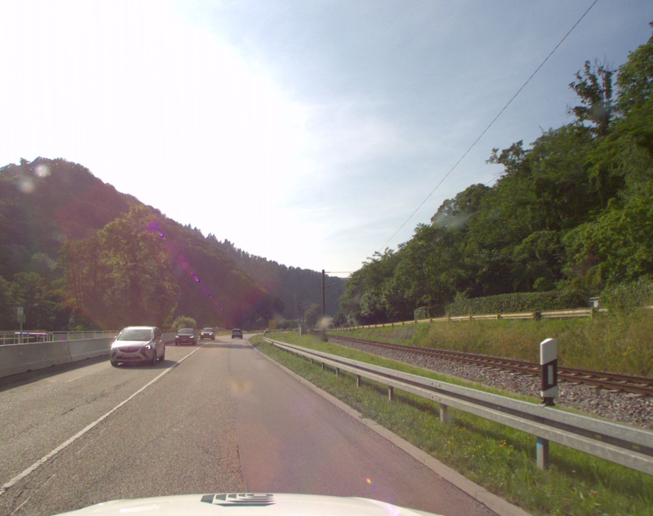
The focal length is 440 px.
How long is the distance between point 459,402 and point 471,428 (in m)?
0.66

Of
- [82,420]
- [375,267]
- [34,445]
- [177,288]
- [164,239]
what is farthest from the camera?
[375,267]

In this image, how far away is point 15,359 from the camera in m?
11.5

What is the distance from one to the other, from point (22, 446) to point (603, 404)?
10433 millimetres

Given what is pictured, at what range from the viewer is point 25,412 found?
22.8 ft

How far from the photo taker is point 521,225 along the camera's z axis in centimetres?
4935

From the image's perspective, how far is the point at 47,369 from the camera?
43.8ft

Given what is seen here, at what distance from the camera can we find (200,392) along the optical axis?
9882 millimetres

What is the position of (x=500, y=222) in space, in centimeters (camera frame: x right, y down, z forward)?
(1782, -342, 5402)

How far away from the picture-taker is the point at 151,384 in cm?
1134

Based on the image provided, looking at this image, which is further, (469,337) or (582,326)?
(469,337)

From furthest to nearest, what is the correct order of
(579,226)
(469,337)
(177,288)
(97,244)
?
(177,288)
(97,244)
(579,226)
(469,337)

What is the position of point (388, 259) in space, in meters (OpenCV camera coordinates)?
(9.08, 0.50, 75.77)

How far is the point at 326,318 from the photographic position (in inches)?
1917

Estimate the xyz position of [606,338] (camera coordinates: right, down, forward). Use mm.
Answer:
(8794, 2719, 16484)

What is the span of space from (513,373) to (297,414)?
9351mm

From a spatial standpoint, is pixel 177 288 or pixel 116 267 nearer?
pixel 116 267

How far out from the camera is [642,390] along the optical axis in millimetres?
10409

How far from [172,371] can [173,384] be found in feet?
12.4

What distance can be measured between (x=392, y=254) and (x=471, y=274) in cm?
2066

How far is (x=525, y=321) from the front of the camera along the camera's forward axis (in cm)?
2488

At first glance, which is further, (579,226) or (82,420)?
(579,226)

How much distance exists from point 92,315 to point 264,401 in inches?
1775
